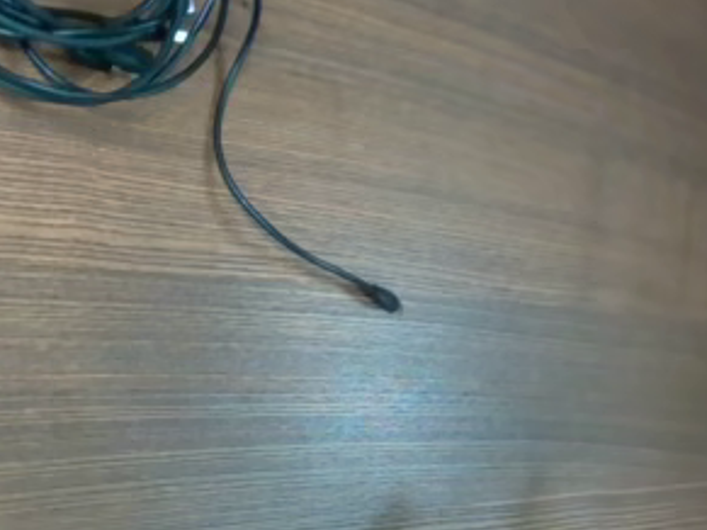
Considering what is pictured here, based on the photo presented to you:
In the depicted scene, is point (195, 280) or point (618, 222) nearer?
point (195, 280)

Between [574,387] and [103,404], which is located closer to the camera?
[103,404]

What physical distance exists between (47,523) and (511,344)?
11.09 inches

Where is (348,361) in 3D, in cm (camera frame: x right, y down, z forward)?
(-0.3, 4.9, 40.1)

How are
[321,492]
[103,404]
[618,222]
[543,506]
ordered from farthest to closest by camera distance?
1. [618,222]
2. [543,506]
3. [321,492]
4. [103,404]

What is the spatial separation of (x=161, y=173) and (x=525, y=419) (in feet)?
0.873

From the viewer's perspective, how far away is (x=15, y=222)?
30.6 cm

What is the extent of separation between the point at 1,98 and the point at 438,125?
0.763 ft

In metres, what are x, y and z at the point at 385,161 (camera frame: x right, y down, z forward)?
(0.016, -0.053, 0.423)

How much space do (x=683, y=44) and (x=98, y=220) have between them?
455 millimetres

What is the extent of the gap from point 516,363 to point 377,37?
0.203 m

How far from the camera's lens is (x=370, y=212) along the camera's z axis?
1.362ft

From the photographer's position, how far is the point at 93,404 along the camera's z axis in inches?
12.61

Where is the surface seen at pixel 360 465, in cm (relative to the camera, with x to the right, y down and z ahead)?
(0.3, 10.4, 40.2)

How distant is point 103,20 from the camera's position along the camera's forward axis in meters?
0.325

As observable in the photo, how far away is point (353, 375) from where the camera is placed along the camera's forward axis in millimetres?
403

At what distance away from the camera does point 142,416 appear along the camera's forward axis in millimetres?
333

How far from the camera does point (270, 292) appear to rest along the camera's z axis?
1.231 ft

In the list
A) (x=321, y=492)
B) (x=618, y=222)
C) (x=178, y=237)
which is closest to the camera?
(x=178, y=237)

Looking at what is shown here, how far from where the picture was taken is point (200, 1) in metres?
0.363

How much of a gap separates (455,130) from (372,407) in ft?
0.532

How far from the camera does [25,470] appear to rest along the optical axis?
30.1 centimetres

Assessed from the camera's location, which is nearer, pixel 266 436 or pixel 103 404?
pixel 103 404
